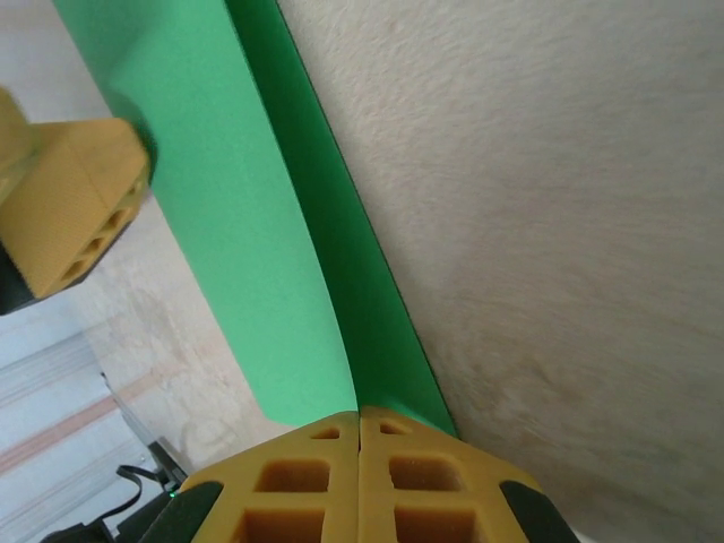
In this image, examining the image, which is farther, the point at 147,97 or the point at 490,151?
the point at 147,97

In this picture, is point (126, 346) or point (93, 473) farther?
point (93, 473)

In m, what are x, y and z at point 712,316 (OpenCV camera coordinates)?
(0.039, 0.005, 0.049)

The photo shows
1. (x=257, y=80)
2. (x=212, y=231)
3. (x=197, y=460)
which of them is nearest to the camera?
(x=257, y=80)

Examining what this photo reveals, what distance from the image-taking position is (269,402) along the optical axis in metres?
0.163

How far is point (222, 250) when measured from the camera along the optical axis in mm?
133

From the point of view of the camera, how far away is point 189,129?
11.4 centimetres

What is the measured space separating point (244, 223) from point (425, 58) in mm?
67

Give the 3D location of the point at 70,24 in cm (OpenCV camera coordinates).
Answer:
(-9.7, -8.2, 14.9)

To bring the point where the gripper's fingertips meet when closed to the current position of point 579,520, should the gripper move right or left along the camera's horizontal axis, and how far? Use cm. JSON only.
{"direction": "right", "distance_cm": 3.7}

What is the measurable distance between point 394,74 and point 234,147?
4.7cm

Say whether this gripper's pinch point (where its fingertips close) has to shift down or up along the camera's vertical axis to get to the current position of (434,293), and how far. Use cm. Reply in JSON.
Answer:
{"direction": "up", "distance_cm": 3.0}

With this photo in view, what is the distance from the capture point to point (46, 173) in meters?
0.133

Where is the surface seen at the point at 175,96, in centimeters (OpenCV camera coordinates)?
(-4.6, -4.3, 11.1)

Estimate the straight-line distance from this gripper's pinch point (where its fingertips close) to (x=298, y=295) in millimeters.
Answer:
35

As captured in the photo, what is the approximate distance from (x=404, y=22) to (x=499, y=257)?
0.036m

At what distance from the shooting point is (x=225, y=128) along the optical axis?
0.099 m

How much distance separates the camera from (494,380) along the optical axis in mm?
77

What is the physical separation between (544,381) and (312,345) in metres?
0.061

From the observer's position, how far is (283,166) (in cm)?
8.8

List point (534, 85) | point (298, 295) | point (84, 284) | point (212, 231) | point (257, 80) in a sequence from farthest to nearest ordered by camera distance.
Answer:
1. point (84, 284)
2. point (212, 231)
3. point (298, 295)
4. point (257, 80)
5. point (534, 85)

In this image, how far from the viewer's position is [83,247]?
141 millimetres

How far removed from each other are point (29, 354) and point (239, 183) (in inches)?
25.82

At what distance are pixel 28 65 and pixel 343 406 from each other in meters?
0.228

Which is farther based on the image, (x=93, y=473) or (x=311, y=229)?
(x=93, y=473)

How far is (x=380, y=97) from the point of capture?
0.070 metres

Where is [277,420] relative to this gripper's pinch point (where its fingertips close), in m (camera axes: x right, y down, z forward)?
(-0.031, 0.023, 0.072)
